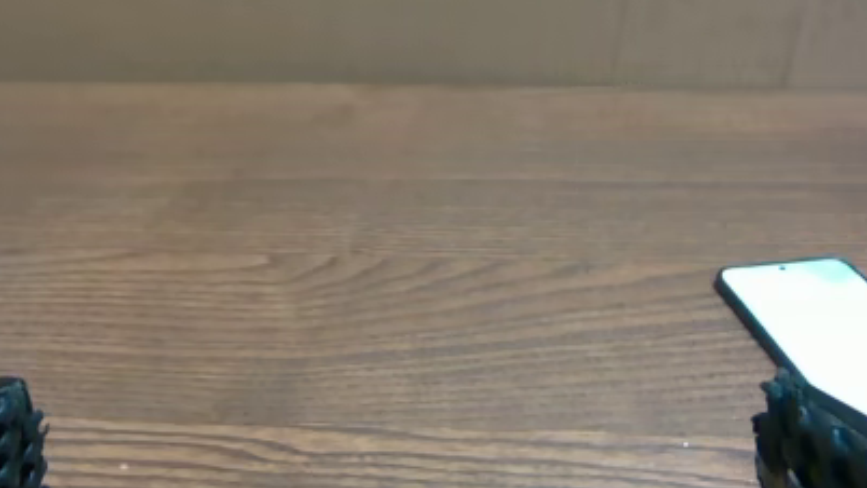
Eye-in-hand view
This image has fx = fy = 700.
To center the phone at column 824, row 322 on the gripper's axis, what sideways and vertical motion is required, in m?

right by 0.216 m, down by 0.144 m

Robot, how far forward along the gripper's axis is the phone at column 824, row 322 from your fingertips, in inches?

8.0 in

